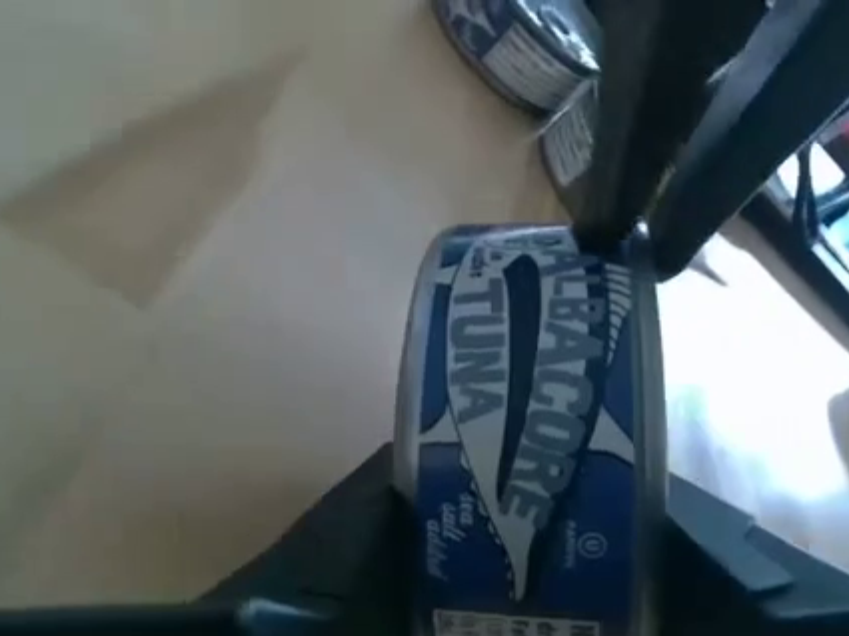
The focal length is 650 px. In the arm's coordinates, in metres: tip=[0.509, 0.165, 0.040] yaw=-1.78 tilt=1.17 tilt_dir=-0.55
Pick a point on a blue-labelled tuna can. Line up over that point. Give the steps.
Blue-labelled tuna can: pixel (532, 443)
Where the gripper would land: (375, 555)
Offset right in the picture ≈ -0.018 m (as if seen from straight overhead; perspective puts the point's pixel right of the landing spot)
Offset up in the picture ≈ -0.012 m (as if seen from straight overhead; perspective puts the point's pixel above the landing spot)
Picture right, in the arm's axes = (cos(yaw), sin(yaw)) = (cos(-1.78), sin(-1.78)) = (-0.208, -0.978)
Picture up, in the arm's axes = (-sin(yaw), cos(yaw)) = (0.978, -0.208)
Move = offset right * picture right + offset up * picture up = -0.018 * (-0.208, -0.978) + (-0.012) * (0.978, -0.208) = (-0.008, 0.020) m
Goal = tip + move = (0.509, 0.165) + (-0.008, 0.020) = (0.501, 0.185) m
Length of the move = sqrt((-0.008)^2 + 0.020^2) = 0.022 m
Already lined up (within 0.02 m)? 0.022 >= 0.02, so no
